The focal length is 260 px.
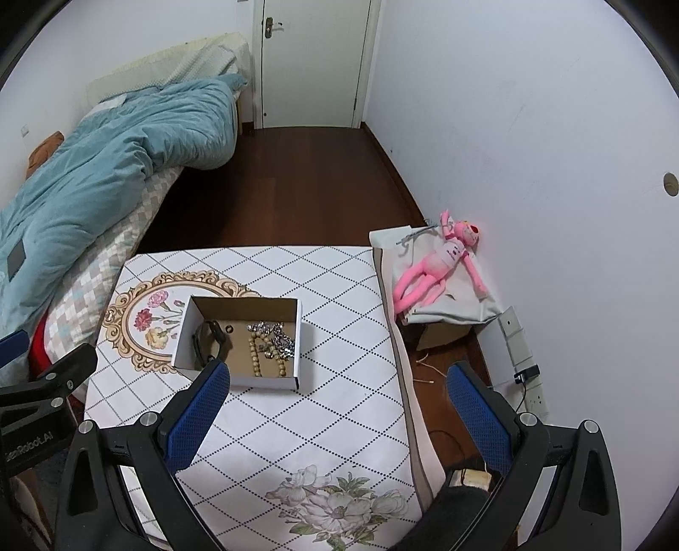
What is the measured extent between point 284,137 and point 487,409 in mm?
2177

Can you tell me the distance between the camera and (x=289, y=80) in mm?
1561

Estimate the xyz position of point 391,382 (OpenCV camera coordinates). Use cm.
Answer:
(8.4, 14.7, 38.5)

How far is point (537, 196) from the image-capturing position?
0.51m

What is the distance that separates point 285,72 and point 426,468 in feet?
7.70

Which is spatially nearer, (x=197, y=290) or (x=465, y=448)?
(x=197, y=290)

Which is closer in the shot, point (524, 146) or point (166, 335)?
point (166, 335)

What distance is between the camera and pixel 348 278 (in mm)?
494

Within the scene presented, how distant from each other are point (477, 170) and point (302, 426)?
0.90m

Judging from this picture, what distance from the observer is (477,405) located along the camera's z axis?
78 millimetres

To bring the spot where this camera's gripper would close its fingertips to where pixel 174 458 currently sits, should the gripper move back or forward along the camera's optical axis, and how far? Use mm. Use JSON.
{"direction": "back", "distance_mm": 74}

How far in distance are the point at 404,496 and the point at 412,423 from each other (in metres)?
0.12

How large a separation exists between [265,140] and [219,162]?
0.81 m

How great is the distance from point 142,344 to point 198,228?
931 mm

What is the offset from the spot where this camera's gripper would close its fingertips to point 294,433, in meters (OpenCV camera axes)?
(-0.063, 0.171, 0.198)

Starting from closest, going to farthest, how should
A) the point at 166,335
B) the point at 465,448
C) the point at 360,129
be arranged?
the point at 166,335
the point at 465,448
the point at 360,129

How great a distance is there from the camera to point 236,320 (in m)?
0.41

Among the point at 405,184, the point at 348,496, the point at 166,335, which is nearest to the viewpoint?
the point at 348,496

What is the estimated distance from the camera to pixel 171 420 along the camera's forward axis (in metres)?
0.06

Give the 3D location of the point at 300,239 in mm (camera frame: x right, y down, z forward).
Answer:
(-166, -216, 1154)

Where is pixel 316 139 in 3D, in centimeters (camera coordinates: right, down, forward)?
(-16.2, -115.6, 179.9)

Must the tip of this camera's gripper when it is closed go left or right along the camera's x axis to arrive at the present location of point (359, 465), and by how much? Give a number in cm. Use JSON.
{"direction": "right", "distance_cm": 3.0}

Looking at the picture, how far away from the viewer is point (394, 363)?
1.341ft

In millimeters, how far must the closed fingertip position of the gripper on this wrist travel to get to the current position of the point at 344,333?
301

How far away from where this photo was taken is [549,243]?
0.50 metres

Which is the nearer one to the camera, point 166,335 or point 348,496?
point 348,496

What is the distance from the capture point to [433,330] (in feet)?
2.48
